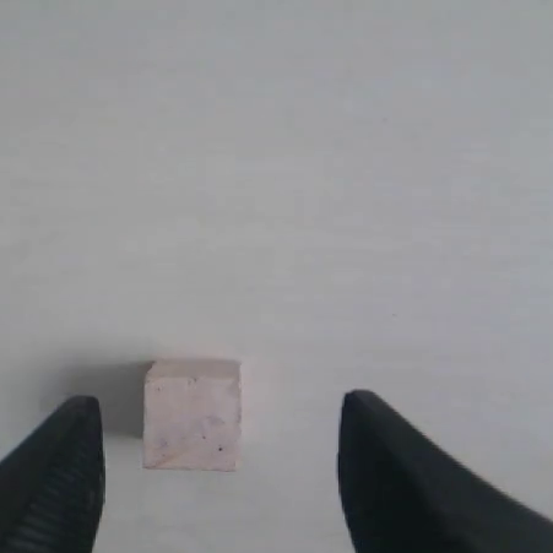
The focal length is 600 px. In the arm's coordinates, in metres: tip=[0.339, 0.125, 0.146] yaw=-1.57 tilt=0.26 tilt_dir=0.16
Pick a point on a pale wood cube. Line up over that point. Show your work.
Pale wood cube: at (193, 395)
Going straight down, the gripper lands at: (226, 309)
Error right in the image ≈ -0.012 m
Error up in the image ≈ -0.028 m
Image right, in the arm's axes = (cos(yaw), sin(yaw)) = (cos(-1.57), sin(-1.57)) = (0.001, -1.000)
Image up, in the arm's axes = (-sin(yaw), cos(yaw)) = (1.000, 0.001)
Move = error right × image right + error up × image up = -0.012 × (0.001, -1.000) + (-0.028) × (1.000, 0.001) = (-0.028, 0.012) m
Goal = tip + move = (0.339, 0.125) + (-0.028, 0.012) = (0.311, 0.137) m
Distance to move = √((-0.028)² + 0.012²) = 0.030 m
Lined up before the move (within 0.02 m)? 0.030 ≥ 0.02, so no
